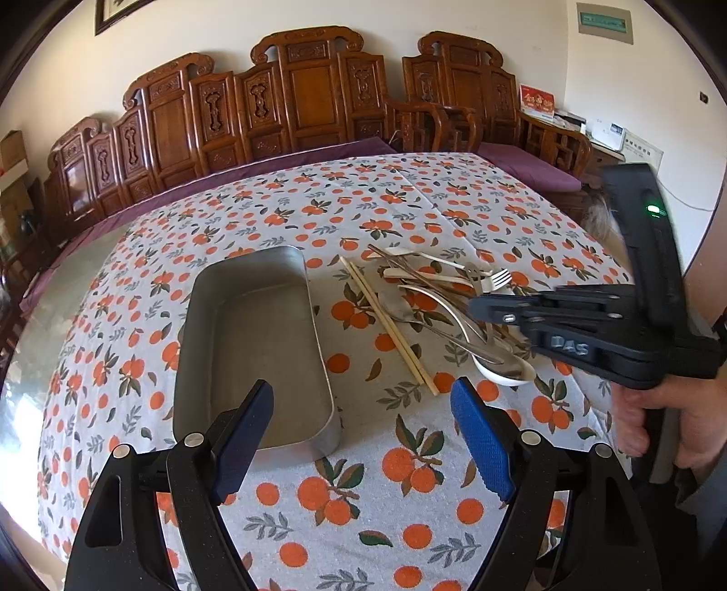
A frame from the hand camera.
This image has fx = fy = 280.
Please tell me the depth of point [197, 97] as seen from the camera. -> approximately 842 millimeters
which one is more distant point [246, 114] or the orange-print tablecloth near [409, 204] -> point [246, 114]
Give the pixel coordinates of the empty metal tray. -> [255, 345]
Where in the image can you see a white spoon? -> [502, 370]
Check whether the camera can see a fork. Yes or no? -> yes
